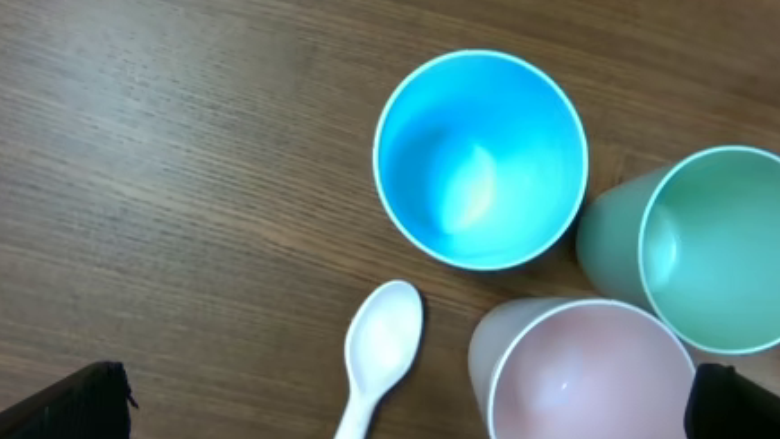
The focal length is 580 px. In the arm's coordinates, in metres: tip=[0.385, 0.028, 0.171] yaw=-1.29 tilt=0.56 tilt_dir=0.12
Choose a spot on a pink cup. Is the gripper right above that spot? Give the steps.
Pink cup: at (540, 362)
Spot straight below the gripper: (369, 295)
Gap right in the image: about 0.082 m
Gap up in the image: about -0.032 m
Image right, in the arm's axes = (cos(yaw), sin(yaw)) = (cos(-1.29), sin(-1.29)) = (0.277, -0.961)
Image up, in the arm's axes = (-sin(yaw), cos(yaw)) = (0.961, 0.277)
Move = gap right * image right + gap up * image up = 0.082 * (0.277, -0.961) + (-0.032) * (0.961, 0.277) = (-0.008, -0.088) m
New position = tip + move = (0.385, 0.028) + (-0.008, -0.088) = (0.377, -0.060) m
Length of the move = sqrt((-0.008)^2 + (-0.088)^2) = 0.088 m
Lined up (within 0.02 m)? 0.088 >= 0.02, so no
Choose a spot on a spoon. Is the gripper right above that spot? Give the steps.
Spoon: at (384, 334)
Spot straight below the gripper: (369, 295)
Gap right in the image: about 0.007 m
Gap up in the image: about -0.018 m
Image right, in the arm's axes = (cos(yaw), sin(yaw)) = (cos(-1.29), sin(-1.29)) = (0.277, -0.961)
Image up, in the arm's axes = (-sin(yaw), cos(yaw)) = (0.961, 0.277)
Move = gap right * image right + gap up * image up = 0.007 * (0.277, -0.961) + (-0.018) * (0.961, 0.277) = (-0.015, -0.012) m
New position = tip + move = (0.385, 0.028) + (-0.015, -0.012) = (0.370, 0.016) m
Length of the move = sqrt((-0.015)^2 + (-0.012)^2) = 0.019 m
Lined up (within 0.02 m)? 0.019 < 0.02, so yes
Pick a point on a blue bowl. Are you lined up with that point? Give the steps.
Blue bowl: at (479, 137)
Spot straight below the gripper: (369, 295)
Gap right in the image: about 0.051 m
Gap up in the image: about 0.075 m
Image right, in the arm's axes = (cos(yaw), sin(yaw)) = (cos(-1.29), sin(-1.29)) = (0.277, -0.961)
Image up, in the arm's axes = (-sin(yaw), cos(yaw)) = (0.961, 0.277)
Move = gap right * image right + gap up * image up = 0.051 * (0.277, -0.961) + 0.075 * (0.961, 0.277) = (0.086, -0.028) m
New position = tip + move = (0.385, 0.028) + (0.086, -0.028) = (0.471, 0.000) m
Length of the move = sqrt(0.086^2 + (-0.028)^2) = 0.090 m
Lined up (within 0.02 m)? 0.090 >= 0.02, so no
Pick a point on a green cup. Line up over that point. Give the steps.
Green cup: at (707, 237)
Spot straight below the gripper: (369, 295)
Gap right in the image: about 0.158 m
Gap up in the image: about 0.028 m
Image right, in the arm's axes = (cos(yaw), sin(yaw)) = (cos(-1.29), sin(-1.29)) = (0.277, -0.961)
Image up, in the arm's axes = (-sin(yaw), cos(yaw)) = (0.961, 0.277)
Move = gap right * image right + gap up * image up = 0.158 * (0.277, -0.961) + 0.028 * (0.961, 0.277) = (0.071, -0.144) m
New position = tip + move = (0.385, 0.028) + (0.071, -0.144) = (0.456, -0.116) m
Length of the move = sqrt(0.071^2 + (-0.144)^2) = 0.161 m
Already lined up (within 0.02 m)? 0.161 >= 0.02, so no
